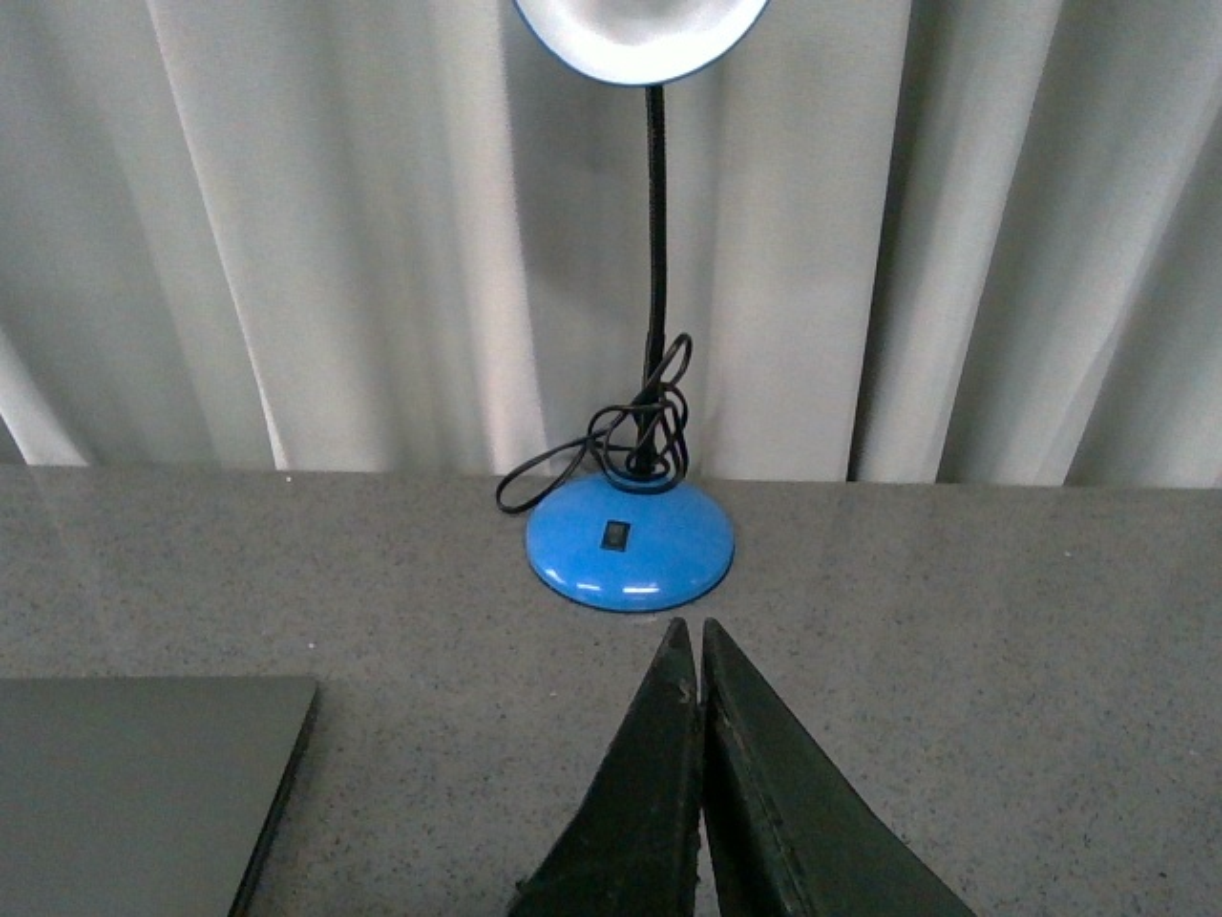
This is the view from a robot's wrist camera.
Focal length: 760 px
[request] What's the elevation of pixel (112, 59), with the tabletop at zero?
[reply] 281 millimeters
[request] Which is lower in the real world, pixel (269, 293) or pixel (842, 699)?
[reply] pixel (842, 699)
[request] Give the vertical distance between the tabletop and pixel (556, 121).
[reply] 254 millimeters
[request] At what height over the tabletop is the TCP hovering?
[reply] 250 millimeters
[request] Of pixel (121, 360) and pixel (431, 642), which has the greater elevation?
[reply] pixel (121, 360)
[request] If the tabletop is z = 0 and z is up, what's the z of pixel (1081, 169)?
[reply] 233 millimeters
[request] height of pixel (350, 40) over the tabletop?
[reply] 294 millimeters
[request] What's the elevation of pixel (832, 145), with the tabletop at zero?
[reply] 246 millimeters
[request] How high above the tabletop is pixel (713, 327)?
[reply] 125 millimeters
